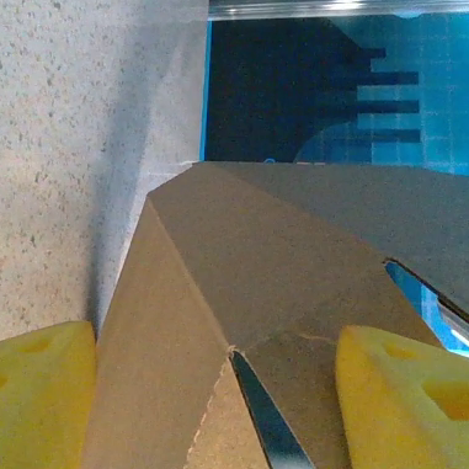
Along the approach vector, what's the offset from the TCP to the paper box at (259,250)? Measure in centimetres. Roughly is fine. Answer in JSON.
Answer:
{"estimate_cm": 6}
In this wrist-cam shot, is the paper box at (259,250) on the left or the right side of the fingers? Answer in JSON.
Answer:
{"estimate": "right"}
